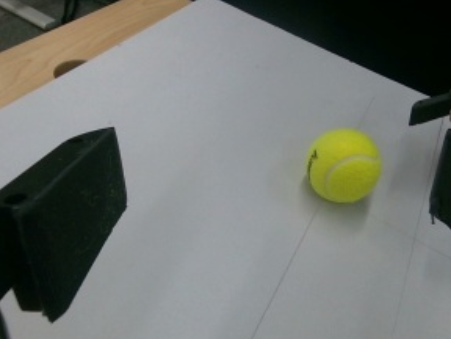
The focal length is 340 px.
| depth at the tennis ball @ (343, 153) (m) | 0.28 |
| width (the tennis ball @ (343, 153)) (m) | 0.06 |
